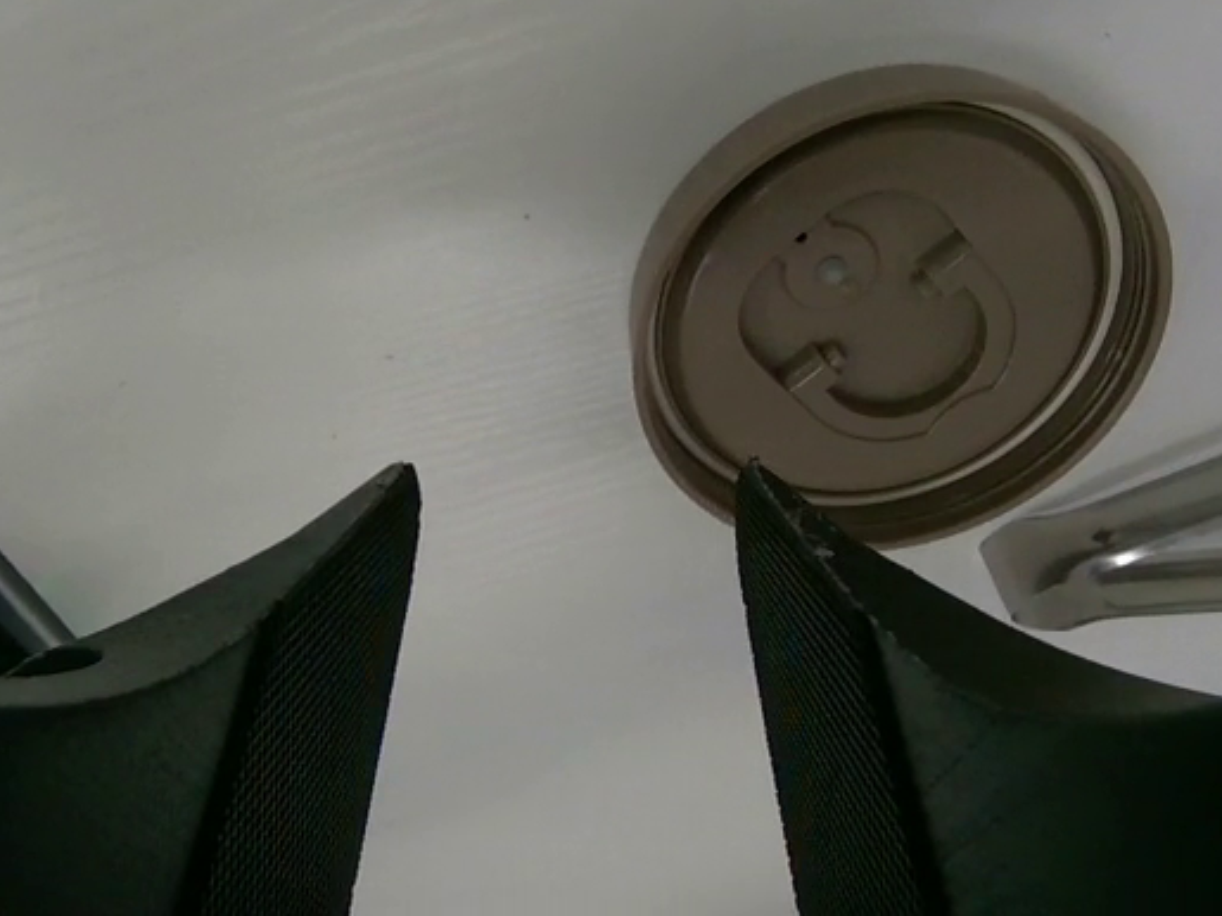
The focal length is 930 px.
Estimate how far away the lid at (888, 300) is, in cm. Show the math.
Physical size ≈ 12.0 cm
Endpoints: (643, 255), (1154, 349)
Apparent size = √((1154 - 643)² + (349 - 255)²) = 520 px
Distance = focal length · physical size / apparent size = 930 · 12.0 / 520 = 21.5 cm
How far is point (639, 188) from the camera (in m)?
0.196
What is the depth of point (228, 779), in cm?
7.2
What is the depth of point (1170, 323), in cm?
21.9
